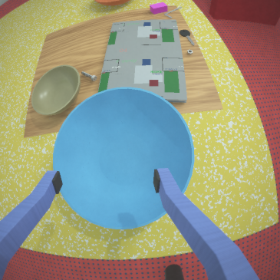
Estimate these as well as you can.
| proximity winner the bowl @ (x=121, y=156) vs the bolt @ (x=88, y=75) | bowl |
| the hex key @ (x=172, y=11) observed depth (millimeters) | 329 |
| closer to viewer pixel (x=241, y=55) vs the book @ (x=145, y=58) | book @ (x=145, y=58) |
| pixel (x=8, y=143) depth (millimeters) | 279 |
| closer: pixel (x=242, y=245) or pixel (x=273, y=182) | pixel (x=273, y=182) |
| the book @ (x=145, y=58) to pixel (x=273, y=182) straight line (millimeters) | 312 |
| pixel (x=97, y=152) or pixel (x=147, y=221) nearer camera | pixel (x=147, y=221) |
